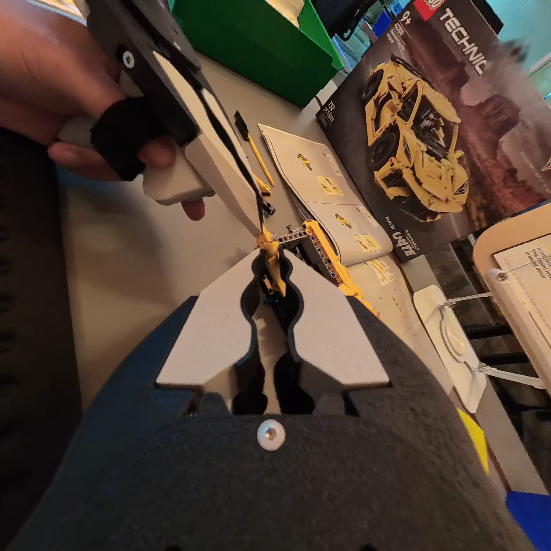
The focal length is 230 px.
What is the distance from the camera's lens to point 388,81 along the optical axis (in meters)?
0.42

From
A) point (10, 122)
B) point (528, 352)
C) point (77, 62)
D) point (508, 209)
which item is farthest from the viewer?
point (508, 209)

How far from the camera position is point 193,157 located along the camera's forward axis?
123mm

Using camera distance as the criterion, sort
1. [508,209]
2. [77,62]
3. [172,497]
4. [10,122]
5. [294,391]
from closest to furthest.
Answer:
[172,497], [77,62], [10,122], [294,391], [508,209]

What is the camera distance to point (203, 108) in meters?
0.13

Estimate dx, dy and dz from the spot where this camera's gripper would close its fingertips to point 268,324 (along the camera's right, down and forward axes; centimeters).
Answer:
(-0.6, 6.6, 8.6)

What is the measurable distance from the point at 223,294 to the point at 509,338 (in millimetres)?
3707

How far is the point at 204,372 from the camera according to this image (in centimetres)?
6.6

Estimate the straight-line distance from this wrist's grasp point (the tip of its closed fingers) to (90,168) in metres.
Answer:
0.13

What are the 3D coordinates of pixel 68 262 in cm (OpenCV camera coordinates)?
(-14.5, -0.9, 16.2)

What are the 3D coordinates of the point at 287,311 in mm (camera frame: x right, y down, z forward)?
(12, 36, 231)

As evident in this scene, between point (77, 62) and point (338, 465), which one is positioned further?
point (77, 62)

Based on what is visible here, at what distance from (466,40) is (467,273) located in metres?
3.68

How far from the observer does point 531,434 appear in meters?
2.07

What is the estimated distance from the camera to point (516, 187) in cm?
34.8

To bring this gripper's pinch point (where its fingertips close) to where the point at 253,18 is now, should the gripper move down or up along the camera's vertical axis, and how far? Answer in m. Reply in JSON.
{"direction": "up", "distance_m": 0.353}

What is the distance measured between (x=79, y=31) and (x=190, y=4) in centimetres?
29.5

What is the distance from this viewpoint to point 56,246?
0.15 metres

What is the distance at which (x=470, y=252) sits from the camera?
3.18 meters

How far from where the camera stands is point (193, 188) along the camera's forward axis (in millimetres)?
138

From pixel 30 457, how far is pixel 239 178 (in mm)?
173

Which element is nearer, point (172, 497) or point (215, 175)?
point (172, 497)

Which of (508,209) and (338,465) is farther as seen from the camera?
(508,209)

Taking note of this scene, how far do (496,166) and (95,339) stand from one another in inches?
21.44

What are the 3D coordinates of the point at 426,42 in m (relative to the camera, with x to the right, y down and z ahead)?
(0.243, -0.377, 0.373)

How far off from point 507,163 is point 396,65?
9.81 inches

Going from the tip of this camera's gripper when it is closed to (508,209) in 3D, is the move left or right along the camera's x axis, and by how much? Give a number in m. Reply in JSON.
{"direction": "right", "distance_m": 0.363}
